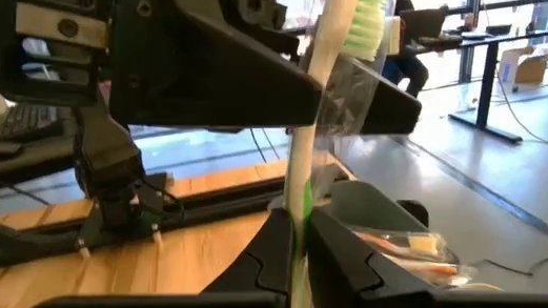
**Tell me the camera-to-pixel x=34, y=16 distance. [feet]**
0.4

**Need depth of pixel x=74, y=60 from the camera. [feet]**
0.4

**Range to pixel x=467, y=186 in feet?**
6.9

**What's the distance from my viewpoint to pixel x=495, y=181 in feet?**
7.0

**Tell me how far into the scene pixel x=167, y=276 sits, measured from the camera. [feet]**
1.4

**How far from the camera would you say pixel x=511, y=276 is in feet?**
4.7

